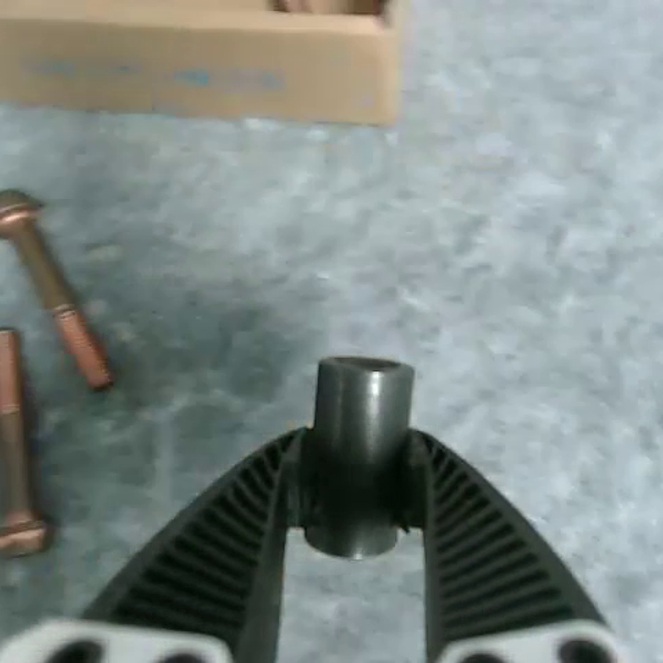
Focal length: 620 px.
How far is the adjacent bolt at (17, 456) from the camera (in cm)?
20.2
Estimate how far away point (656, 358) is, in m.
0.192
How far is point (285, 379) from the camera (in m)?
0.202
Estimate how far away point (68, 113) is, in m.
0.228
